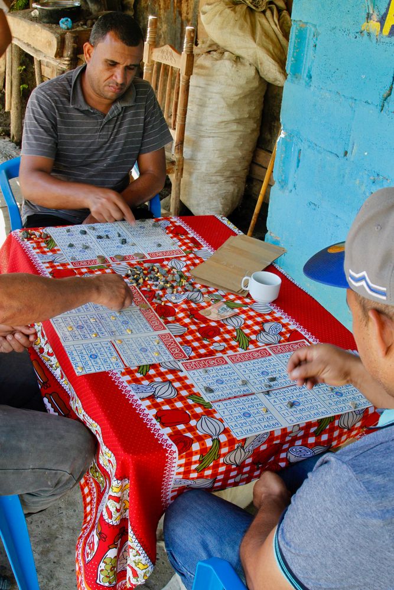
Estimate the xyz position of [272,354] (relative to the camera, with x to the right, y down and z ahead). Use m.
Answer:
(0.24, 0.19, 1.69)

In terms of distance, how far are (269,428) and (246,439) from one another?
0.24ft

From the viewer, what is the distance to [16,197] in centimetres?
521

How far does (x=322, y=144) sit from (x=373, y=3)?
2.19 ft

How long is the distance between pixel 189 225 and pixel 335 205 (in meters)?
0.79

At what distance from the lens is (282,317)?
6.23 ft

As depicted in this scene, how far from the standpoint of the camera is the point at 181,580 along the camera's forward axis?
149 centimetres

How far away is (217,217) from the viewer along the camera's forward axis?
2637 millimetres

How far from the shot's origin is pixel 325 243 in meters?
2.86

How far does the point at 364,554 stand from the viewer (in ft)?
2.91

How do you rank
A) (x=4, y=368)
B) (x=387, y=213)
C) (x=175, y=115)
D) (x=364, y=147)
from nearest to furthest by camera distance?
(x=387, y=213), (x=4, y=368), (x=364, y=147), (x=175, y=115)

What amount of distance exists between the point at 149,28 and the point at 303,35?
2.07 meters

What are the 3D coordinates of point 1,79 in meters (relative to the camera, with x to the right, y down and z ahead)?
(-2.55, -2.82, 7.03)

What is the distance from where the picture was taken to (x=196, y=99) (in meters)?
4.45

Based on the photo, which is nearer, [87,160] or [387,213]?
[387,213]

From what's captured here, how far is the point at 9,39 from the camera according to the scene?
7.54 feet

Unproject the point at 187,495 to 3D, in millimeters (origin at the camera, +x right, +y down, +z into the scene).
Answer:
(-25, 536, 1441)

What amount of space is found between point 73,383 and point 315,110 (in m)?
1.99

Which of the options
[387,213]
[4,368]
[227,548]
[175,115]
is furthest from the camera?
[175,115]

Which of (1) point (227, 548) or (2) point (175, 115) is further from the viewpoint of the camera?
(2) point (175, 115)

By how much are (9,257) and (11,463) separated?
992mm

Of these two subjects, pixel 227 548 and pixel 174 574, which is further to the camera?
pixel 174 574

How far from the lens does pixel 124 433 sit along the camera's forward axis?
4.35 ft
